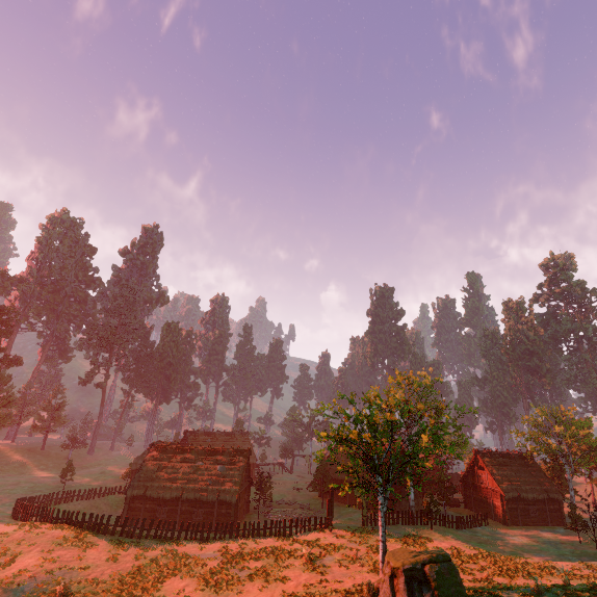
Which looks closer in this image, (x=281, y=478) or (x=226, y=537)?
(x=226, y=537)

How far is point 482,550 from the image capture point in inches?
1127

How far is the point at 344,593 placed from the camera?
17.9 m

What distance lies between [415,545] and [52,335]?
269ft

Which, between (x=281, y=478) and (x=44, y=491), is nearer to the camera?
(x=44, y=491)

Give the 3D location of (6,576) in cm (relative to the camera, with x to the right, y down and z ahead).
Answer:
(-1638, 1569, 1940)

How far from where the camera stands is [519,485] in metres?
41.8

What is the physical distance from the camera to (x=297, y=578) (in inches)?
820

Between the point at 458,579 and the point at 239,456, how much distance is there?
104 feet

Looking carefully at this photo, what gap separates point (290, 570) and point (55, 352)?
80955mm

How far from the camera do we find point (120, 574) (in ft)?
70.0

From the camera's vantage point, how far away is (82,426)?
7322cm

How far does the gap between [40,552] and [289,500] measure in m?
34.5

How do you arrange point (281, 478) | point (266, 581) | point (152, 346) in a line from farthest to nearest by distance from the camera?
point (152, 346), point (281, 478), point (266, 581)

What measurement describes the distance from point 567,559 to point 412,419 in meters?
17.5

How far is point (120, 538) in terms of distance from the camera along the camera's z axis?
25764 mm

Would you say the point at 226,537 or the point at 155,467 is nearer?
the point at 226,537

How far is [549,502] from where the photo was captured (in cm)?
4127

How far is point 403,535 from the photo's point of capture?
31211mm

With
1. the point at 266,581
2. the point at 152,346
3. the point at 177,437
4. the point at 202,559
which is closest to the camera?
the point at 266,581

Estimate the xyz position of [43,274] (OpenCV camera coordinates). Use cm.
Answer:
(-5890, -552, 7855)

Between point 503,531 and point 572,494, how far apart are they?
13789mm

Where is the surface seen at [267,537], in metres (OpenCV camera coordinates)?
(-2.69, 21.49, 30.27)
